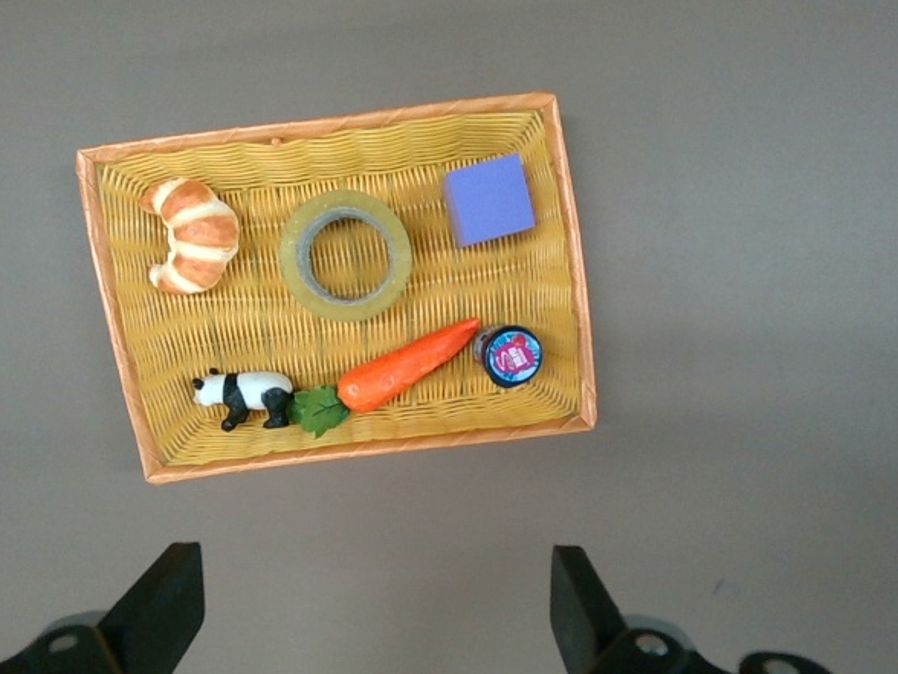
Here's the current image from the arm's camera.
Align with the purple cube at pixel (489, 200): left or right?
In this image, the purple cube at pixel (489, 200) sits on the gripper's right.
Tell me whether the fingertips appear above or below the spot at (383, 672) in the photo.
The fingertips appear above the spot at (383, 672) in the photo.
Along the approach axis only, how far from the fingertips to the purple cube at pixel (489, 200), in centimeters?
Ignoring sideways offset, the purple cube at pixel (489, 200) is ahead of the fingertips along the tool axis by 33.4 cm.
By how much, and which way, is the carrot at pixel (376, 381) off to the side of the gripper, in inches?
The lateral offset of the carrot at pixel (376, 381) from the gripper fingertips is 0.9 in to the left.
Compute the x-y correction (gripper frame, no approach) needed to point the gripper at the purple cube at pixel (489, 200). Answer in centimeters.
Aligning the claw with the purple cube at pixel (489, 200) in the gripper's own frame takes 7.1 cm to the right and 16.0 cm up.
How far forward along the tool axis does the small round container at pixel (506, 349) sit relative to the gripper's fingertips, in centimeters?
The forward distance from the fingertips along the approach axis to the small round container at pixel (506, 349) is 31.6 cm.
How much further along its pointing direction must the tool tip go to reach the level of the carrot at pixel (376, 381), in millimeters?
Only counting the approach direction, the carrot at pixel (376, 381) is forward of the fingertip plane by 364 mm.
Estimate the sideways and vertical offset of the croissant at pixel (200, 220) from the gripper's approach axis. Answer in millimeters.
To line the gripper up with the croissant at pixel (200, 220) in its own frame, it should move 169 mm to the left and 146 mm up.
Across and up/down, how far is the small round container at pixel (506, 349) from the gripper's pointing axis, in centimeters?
To center the small round container at pixel (506, 349) on the tool axis, the gripper moves 8.3 cm to the right and 4.1 cm up.
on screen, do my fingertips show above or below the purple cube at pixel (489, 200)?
The fingertips appear below the purple cube at pixel (489, 200) in the image.
